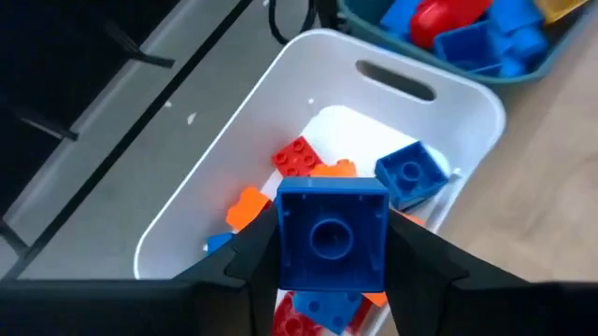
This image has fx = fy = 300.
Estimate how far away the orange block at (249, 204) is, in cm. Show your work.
True span ≈ 3.1 cm
Edge pixels: (230, 224), (261, 193)
Span in the image = √((261 - 230)² + (224 - 193)²) = 44 px
Depth = focal length · true span / span in the image = 300 · 3.1 / 44 = 21.1 cm
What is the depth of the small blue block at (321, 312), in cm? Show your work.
True span ≈ 3.2 cm
Edge pixels: (298, 312), (354, 313)
Span in the image = √((354 - 298)² + (313 - 312)²) = 56 px
Depth = focal length · true span / span in the image = 300 · 3.2 / 56 = 17.1 cm
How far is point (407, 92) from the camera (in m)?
0.215
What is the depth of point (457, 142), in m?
0.206
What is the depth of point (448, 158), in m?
0.224
